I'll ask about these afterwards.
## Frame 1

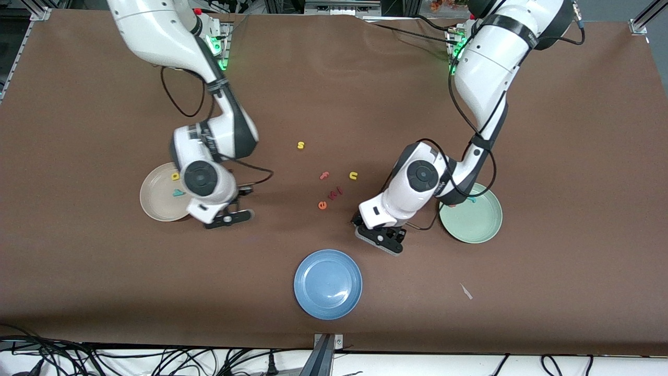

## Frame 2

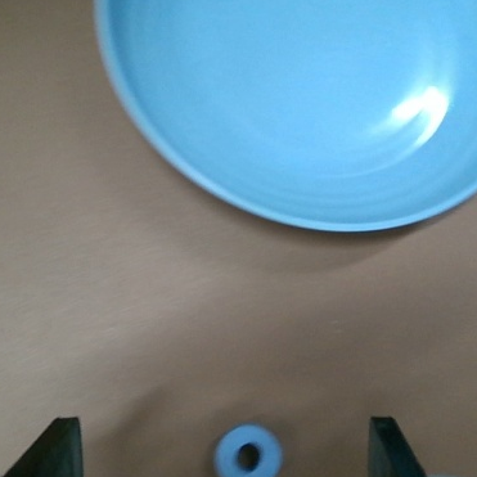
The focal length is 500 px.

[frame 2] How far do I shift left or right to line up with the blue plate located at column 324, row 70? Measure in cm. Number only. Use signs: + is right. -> 4.2
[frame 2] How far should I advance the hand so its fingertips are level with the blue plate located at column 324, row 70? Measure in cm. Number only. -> 8.4
